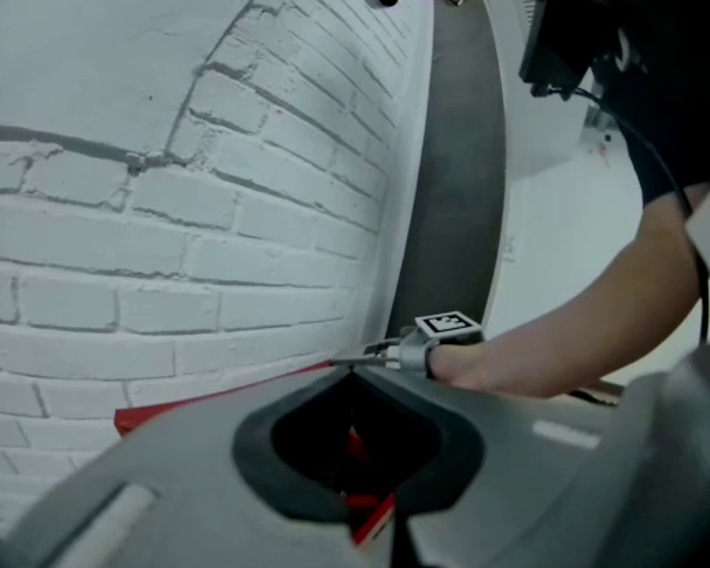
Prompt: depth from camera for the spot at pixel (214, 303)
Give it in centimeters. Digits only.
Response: 23.8

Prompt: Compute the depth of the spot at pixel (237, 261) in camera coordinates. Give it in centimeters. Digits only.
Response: 25.0

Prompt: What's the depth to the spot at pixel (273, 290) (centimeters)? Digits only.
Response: 30.3

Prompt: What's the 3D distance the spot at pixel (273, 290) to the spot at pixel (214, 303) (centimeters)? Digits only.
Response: 9.0

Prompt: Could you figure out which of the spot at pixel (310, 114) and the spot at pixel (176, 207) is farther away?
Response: spot at pixel (310, 114)

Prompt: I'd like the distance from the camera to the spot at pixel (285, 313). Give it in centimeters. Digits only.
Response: 33.1

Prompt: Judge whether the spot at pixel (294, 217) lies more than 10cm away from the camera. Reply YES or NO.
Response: YES

